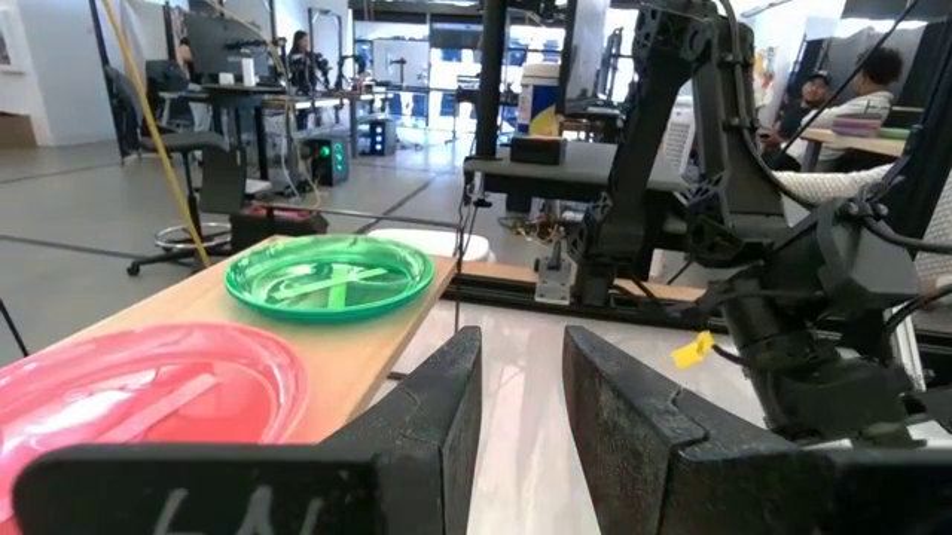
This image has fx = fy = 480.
the pink plate near column 142, row 393 distance (gripper tips) = 0.24 m
